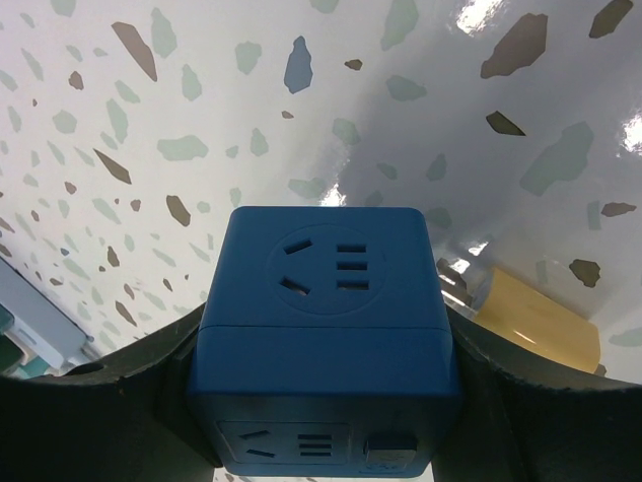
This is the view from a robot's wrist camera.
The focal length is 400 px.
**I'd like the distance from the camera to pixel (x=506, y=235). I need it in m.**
0.144 metres

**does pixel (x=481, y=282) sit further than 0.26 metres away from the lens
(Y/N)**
N

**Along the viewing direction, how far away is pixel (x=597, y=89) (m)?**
0.110 metres

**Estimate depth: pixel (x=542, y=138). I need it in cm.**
12.3 centimetres

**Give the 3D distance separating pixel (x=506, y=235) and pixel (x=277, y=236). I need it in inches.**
3.4 inches

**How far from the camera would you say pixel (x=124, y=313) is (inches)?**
12.2 inches

